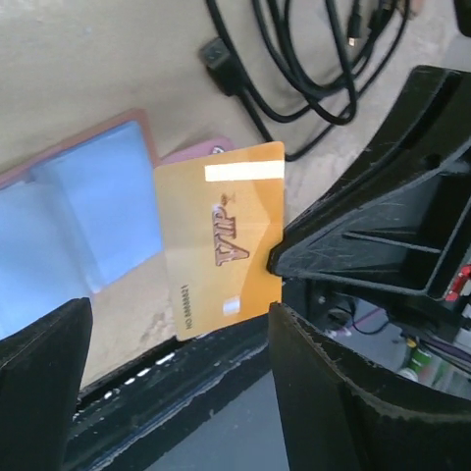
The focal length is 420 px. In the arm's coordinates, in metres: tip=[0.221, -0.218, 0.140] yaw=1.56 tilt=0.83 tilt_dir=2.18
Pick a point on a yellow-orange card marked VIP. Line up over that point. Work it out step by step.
Yellow-orange card marked VIP: at (221, 188)
Going straight down, the gripper lands at: (34, 215)
Error right in the image ≈ 0.033 m
Error up in the image ≈ 0.034 m
Image right, in the arm's axes = (cos(yaw), sin(yaw)) = (cos(1.56), sin(1.56)) = (0.011, 1.000)
Image up, in the arm's axes = (-sin(yaw), cos(yaw)) = (-1.000, 0.011)
Move = error right * image right + error up * image up = 0.033 * (0.011, 1.000) + 0.034 * (-1.000, 0.011) = (-0.034, 0.033) m
New position = tip + move = (0.221, -0.218) + (-0.034, 0.033) = (0.187, -0.185) m
Distance to move = sqrt((-0.034)^2 + 0.033^2) = 0.047 m
Lined up to begin with (within 0.02 m)? 0.047 >= 0.02, so no
